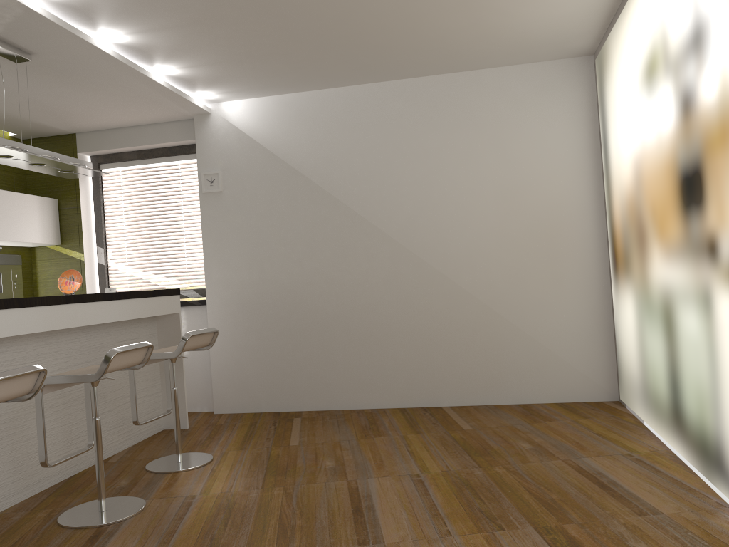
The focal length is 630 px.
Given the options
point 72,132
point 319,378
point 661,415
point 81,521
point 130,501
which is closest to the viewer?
point 81,521

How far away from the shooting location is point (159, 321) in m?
5.12

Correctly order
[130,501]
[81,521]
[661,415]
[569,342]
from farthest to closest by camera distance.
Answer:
[569,342], [661,415], [130,501], [81,521]

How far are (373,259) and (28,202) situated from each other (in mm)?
3104

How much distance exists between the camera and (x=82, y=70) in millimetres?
4338

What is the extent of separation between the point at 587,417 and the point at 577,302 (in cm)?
95

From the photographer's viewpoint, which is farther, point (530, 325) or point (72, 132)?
point (72, 132)

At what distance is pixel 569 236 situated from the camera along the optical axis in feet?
16.6

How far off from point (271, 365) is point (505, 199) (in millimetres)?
2447

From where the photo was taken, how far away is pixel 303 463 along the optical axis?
3.89m

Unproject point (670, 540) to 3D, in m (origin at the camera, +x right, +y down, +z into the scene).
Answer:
(1.20, 1.05, 2.48)

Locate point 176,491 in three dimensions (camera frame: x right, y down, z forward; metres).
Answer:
(-1.04, 1.21, 3.51)

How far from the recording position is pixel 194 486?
11.8 ft

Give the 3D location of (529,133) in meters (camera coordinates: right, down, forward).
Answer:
(1.33, -1.13, 5.11)

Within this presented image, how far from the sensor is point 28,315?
3401 millimetres

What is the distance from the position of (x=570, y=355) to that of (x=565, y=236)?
954mm

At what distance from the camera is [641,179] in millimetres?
3771

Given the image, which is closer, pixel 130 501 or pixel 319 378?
pixel 130 501

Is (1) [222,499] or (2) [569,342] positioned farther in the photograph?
(2) [569,342]

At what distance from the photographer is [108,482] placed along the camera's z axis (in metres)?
3.77

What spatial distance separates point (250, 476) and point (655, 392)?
2.47m

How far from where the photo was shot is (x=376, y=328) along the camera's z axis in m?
5.35

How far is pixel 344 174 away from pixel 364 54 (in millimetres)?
1082
